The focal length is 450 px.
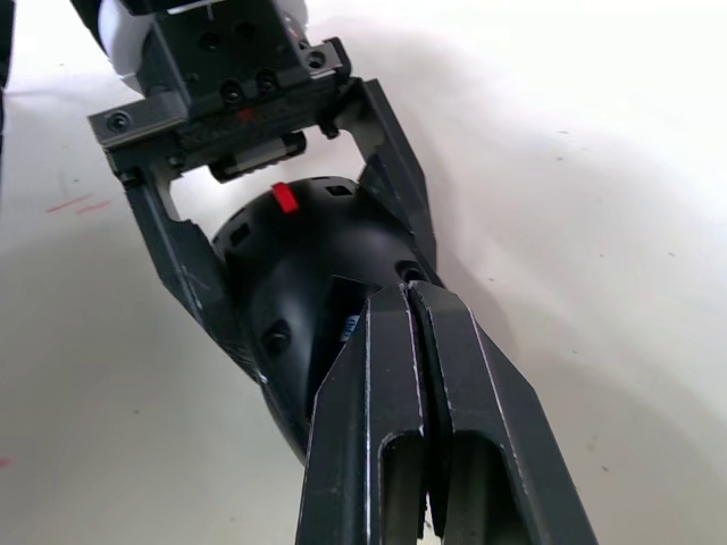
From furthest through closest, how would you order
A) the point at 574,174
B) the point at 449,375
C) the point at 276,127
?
the point at 574,174, the point at 276,127, the point at 449,375

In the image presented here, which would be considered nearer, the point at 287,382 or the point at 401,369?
the point at 401,369

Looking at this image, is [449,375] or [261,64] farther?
[261,64]

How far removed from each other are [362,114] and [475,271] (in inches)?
2.56

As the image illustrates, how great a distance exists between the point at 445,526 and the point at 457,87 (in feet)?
0.650

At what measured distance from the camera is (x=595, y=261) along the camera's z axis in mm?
149

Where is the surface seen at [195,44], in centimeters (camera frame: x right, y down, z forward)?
(-4.4, -5.8, 11.7)

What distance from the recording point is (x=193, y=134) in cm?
12.6

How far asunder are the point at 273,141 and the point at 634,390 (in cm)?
13.5

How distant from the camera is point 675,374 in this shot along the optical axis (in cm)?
12.5

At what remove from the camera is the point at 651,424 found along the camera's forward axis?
0.118 meters

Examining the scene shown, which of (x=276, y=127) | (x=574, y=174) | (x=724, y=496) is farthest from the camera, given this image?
(x=574, y=174)

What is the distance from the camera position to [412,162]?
0.460 feet

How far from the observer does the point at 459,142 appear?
0.630ft

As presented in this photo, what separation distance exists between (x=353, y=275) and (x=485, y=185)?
0.276 ft

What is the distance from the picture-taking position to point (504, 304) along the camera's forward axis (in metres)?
0.145

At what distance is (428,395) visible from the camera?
0.065m

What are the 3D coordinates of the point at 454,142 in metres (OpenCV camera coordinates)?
(0.040, -0.054, 0.192)

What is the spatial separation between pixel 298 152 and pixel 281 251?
50mm

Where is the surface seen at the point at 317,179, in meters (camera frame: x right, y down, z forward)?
(-0.015, -0.030, 0.153)

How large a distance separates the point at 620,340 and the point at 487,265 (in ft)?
0.153

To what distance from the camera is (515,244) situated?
0.158 m
